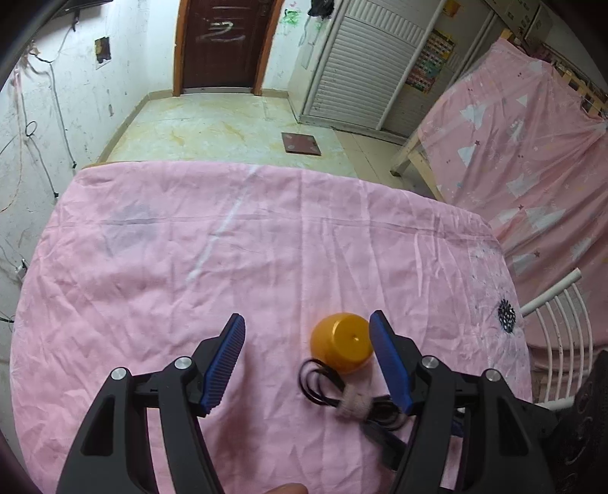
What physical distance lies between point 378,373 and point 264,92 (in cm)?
252.5

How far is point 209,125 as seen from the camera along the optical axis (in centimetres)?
144.6

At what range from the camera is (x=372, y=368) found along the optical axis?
5.67 inches

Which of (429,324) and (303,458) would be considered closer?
(303,458)

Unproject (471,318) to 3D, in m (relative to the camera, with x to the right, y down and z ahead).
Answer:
(0.172, 0.061, 0.191)

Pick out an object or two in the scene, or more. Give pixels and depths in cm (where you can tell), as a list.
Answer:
- cable [344, 393]
- dark door [220, 42]
- pink tablecloth [228, 247]: 16.0 cm
- orange upside-down cup [341, 343]: 12.6 cm
- white chair [562, 323]

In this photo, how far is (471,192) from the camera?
1086mm

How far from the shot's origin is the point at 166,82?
146.6 centimetres

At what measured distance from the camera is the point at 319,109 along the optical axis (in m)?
1.643

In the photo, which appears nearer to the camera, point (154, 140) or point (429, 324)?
point (429, 324)

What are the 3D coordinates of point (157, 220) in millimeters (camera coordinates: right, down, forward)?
(-114, -29, 152)

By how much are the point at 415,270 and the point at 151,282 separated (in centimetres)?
21.4

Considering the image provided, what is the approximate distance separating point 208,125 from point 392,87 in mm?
1541

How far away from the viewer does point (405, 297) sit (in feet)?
0.595

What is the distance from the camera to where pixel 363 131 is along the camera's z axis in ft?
6.173

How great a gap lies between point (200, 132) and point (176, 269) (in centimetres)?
168.9

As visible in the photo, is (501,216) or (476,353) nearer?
(476,353)

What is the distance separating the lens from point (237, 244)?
0.163m
